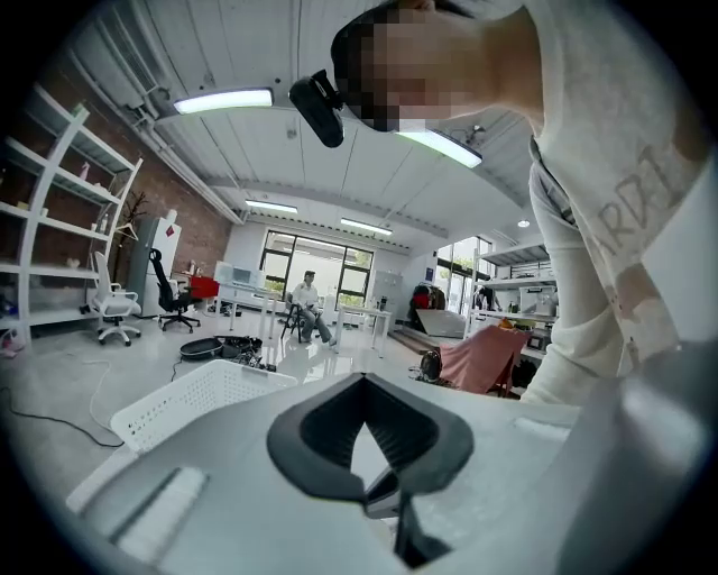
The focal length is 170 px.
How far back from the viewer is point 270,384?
38.9cm

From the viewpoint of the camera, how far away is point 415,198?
2849 mm

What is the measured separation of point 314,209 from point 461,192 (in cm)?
328.8

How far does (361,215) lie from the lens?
3.90m

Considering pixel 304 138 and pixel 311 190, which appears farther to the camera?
pixel 311 190

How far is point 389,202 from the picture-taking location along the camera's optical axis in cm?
316.3

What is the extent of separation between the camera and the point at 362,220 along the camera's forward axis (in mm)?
4211

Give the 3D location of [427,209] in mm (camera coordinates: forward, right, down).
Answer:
(3107, 1354, -1601)

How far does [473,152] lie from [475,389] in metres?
2.22

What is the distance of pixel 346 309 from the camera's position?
2.60 metres

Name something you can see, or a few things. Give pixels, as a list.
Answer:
- basket [190, 403]

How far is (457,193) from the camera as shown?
7.863 feet

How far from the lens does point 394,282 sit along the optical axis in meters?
5.13

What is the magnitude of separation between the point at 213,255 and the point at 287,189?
9.820 ft

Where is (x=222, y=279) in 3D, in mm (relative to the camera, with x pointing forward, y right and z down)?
(1837, -1793, -123)

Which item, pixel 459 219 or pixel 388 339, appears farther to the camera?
pixel 388 339

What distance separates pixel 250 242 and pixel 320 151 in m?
3.88

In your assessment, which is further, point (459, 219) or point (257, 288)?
point (459, 219)
